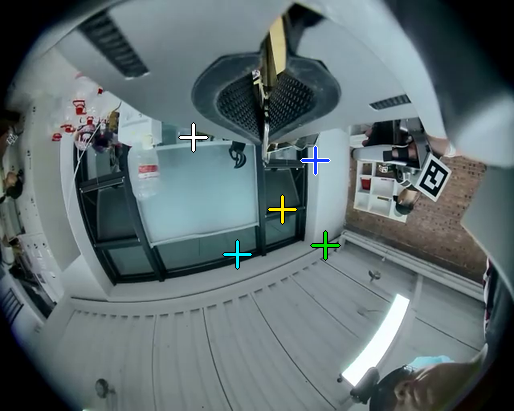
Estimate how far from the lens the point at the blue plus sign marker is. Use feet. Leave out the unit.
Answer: 6.0
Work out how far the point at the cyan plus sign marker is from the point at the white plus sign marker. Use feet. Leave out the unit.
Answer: 6.2
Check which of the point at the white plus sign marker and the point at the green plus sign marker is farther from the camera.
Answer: point at the green plus sign marker
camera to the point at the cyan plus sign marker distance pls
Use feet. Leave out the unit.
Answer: 6.4
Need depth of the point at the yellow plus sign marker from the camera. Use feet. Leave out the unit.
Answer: 6.6
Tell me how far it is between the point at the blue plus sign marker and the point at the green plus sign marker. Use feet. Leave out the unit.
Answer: 5.5
